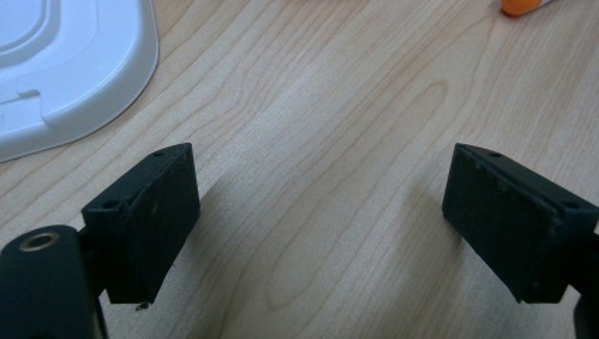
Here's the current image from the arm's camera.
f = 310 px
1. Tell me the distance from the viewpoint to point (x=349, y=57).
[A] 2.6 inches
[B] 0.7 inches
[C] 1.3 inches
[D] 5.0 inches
D
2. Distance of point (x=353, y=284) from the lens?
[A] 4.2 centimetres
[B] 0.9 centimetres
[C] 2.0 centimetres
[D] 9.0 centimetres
D
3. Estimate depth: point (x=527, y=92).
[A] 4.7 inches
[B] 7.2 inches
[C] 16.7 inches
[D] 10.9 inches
A
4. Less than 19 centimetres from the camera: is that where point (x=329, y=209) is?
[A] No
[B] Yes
B
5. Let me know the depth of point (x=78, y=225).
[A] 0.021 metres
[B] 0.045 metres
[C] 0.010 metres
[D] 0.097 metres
D
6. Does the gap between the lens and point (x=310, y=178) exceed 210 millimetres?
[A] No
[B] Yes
A
